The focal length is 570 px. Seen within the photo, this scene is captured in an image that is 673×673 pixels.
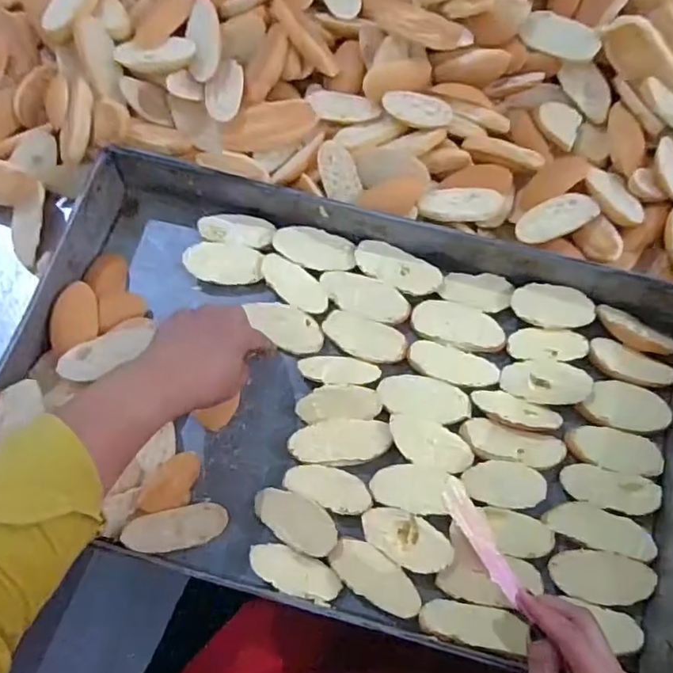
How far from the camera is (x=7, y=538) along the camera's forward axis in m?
0.315

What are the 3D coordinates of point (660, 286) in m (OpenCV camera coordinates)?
(0.299, -0.039, 0.539)

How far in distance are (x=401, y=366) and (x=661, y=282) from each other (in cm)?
24.9

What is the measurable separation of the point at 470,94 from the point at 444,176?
0.098m

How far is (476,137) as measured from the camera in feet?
2.148

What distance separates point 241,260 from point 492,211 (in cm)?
25.6

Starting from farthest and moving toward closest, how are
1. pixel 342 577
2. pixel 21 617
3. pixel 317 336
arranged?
pixel 317 336 → pixel 342 577 → pixel 21 617

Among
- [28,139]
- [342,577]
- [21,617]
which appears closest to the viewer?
[21,617]

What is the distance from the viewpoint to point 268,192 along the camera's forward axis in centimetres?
58.9

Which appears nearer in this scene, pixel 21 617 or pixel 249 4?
pixel 21 617

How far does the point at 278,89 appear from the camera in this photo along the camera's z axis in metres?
0.665

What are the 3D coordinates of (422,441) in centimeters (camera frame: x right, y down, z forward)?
(7.9, 10.0, 51.0)

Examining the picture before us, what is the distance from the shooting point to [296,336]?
56.7cm

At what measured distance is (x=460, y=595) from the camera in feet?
1.504

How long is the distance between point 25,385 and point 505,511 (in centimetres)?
42.5

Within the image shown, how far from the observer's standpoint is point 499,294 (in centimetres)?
58.1

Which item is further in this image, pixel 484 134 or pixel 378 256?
pixel 484 134

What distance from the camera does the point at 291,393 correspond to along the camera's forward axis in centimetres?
55.2

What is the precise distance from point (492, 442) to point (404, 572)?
143 millimetres

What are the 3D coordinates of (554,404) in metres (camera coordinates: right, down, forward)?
(0.204, 0.069, 0.529)

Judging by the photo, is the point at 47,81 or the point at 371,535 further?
the point at 47,81

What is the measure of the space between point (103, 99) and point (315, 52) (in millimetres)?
222

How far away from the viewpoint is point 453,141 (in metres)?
0.664
